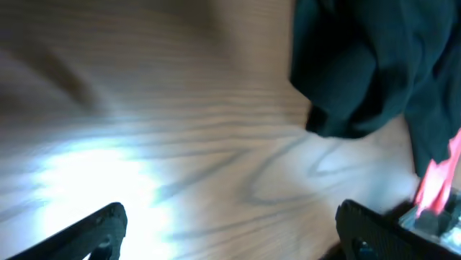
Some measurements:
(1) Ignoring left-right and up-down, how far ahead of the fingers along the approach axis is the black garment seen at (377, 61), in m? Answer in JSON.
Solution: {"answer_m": 0.106}
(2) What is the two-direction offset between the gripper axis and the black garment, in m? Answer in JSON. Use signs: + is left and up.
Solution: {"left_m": -0.108, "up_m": 0.042}
